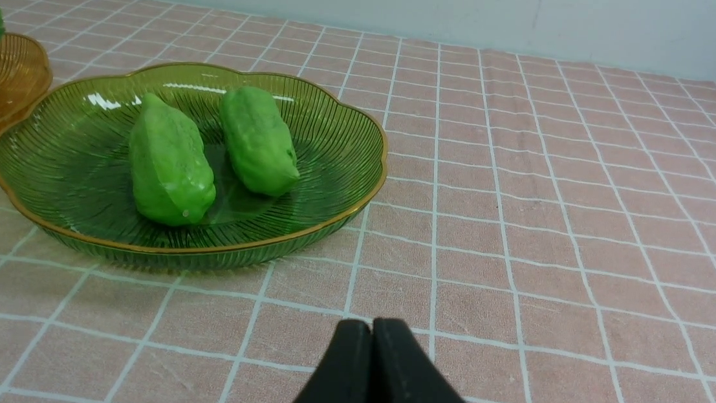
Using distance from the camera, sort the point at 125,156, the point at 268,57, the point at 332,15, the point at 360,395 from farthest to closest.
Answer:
the point at 332,15 > the point at 268,57 > the point at 125,156 > the point at 360,395

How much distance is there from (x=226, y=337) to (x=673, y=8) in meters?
0.65

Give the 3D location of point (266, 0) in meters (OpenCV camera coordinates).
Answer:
(-0.115, -0.253, 0.742)

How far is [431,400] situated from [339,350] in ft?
0.07

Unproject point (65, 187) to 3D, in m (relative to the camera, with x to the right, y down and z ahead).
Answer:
(-0.192, -0.009, 0.385)

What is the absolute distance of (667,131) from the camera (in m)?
0.59

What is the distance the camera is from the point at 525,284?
1.200 feet

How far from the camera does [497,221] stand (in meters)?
0.42

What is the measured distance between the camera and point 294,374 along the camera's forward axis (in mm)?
288

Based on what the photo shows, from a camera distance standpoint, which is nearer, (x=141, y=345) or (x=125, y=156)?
(x=141, y=345)

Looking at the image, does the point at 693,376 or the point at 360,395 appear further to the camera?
the point at 693,376

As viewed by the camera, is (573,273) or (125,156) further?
(125,156)

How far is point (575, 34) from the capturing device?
718mm

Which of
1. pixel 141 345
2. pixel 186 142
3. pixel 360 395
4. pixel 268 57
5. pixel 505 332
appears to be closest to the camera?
pixel 360 395

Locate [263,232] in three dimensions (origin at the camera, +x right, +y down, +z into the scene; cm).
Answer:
(-6.1, 2.0, 37.6)

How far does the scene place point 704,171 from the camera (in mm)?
525

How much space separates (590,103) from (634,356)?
36.5cm

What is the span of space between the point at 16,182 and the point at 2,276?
0.06m

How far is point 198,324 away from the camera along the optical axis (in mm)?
308

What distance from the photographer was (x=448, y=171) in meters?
0.47

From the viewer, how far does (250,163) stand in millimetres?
383

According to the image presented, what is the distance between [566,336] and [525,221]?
112mm

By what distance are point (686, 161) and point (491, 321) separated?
319 mm
